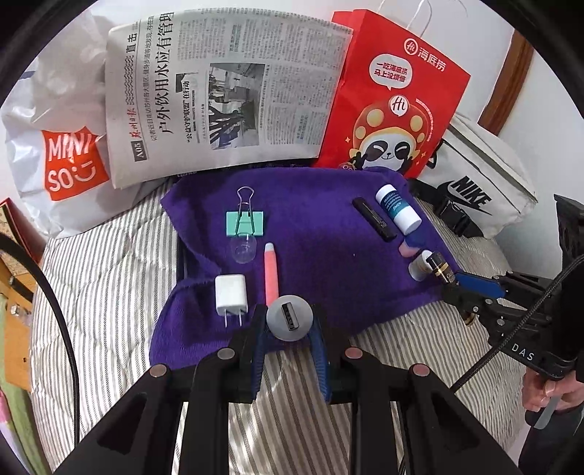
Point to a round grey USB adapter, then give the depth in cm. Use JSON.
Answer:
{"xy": [289, 317], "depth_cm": 10.3}

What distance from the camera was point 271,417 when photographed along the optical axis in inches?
6.07

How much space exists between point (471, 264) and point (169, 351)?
1.504 ft

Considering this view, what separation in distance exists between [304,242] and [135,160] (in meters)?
0.20

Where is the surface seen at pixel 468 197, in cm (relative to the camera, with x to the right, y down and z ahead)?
(36.3, -11.3, 33.5)

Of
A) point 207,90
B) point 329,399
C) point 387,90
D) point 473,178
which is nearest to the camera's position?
point 329,399

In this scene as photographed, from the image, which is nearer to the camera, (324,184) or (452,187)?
(324,184)

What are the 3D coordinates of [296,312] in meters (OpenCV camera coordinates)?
(0.004, 0.029, 0.106)

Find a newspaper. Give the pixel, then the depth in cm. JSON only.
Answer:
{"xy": [226, 91], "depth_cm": 19.1}

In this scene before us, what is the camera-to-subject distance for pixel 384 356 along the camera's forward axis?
0.655ft

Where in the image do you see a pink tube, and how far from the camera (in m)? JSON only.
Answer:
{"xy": [271, 273], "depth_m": 0.211}

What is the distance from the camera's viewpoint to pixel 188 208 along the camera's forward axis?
22.1cm

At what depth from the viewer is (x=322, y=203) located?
30.3cm

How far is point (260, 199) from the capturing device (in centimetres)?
28.1

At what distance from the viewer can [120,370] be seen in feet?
0.48

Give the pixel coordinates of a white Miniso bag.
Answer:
(54, 146)

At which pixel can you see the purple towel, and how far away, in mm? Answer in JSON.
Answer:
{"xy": [321, 249], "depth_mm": 258}

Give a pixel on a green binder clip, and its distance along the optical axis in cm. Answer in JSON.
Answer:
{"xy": [244, 223], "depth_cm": 24.4}

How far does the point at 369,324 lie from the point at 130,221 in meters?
0.31

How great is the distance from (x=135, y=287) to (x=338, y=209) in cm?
27.2

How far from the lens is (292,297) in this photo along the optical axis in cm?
10.9

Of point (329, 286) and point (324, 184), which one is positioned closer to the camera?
point (329, 286)

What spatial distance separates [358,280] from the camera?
24.3 centimetres
